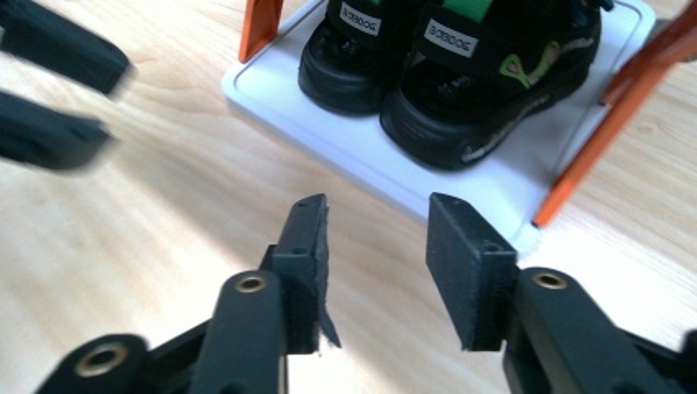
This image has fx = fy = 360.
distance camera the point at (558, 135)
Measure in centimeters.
24

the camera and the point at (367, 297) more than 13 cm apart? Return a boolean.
true

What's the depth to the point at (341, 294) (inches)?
8

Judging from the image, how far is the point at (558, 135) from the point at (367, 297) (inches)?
7

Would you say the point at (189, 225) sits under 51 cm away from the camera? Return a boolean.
true

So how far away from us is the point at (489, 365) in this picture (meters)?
0.18

